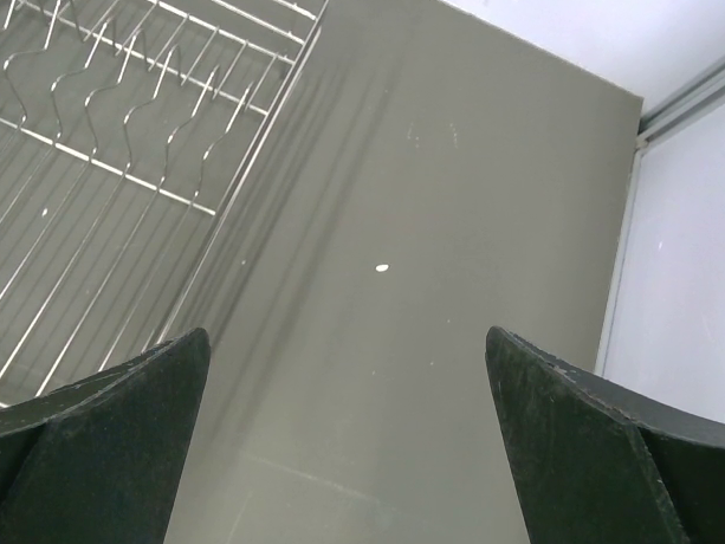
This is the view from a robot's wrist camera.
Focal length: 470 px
the spot at (47,256) depth from viewpoint	369mm
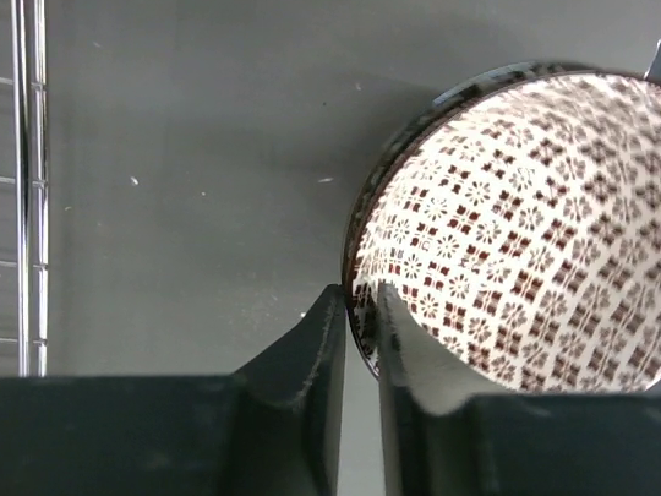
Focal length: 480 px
the spot at (61,55) depth from viewpoint	159mm
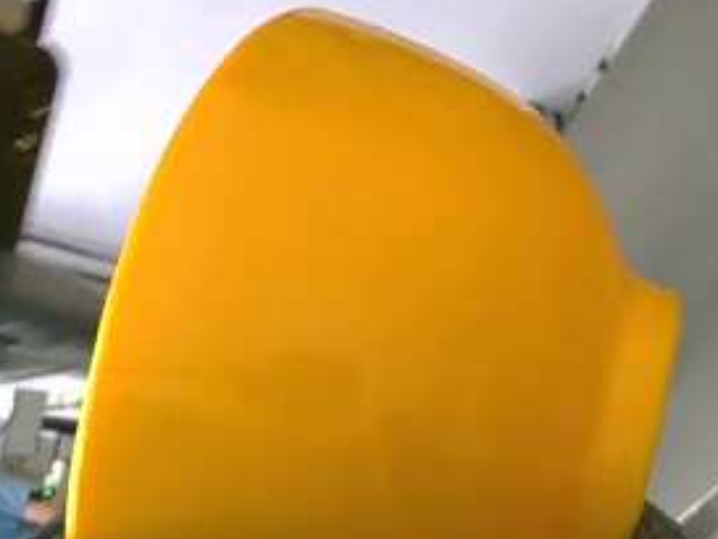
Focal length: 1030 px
the spot at (658,295) depth from viewpoint	129mm
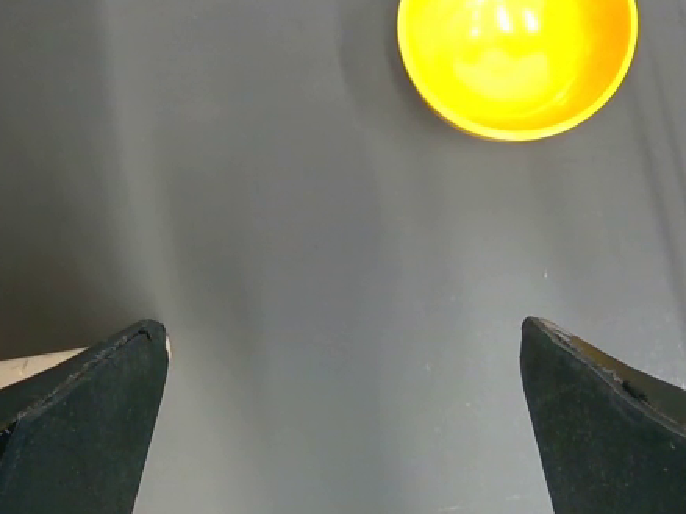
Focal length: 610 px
the spot at (85,294) depth from viewpoint	353mm
